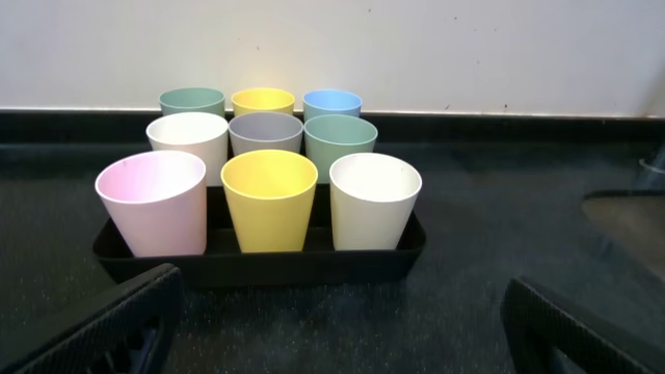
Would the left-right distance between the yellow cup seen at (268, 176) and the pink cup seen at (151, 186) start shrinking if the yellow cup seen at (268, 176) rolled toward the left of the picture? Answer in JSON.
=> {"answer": "yes"}
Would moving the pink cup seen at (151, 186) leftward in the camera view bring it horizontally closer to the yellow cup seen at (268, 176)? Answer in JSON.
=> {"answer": "no"}
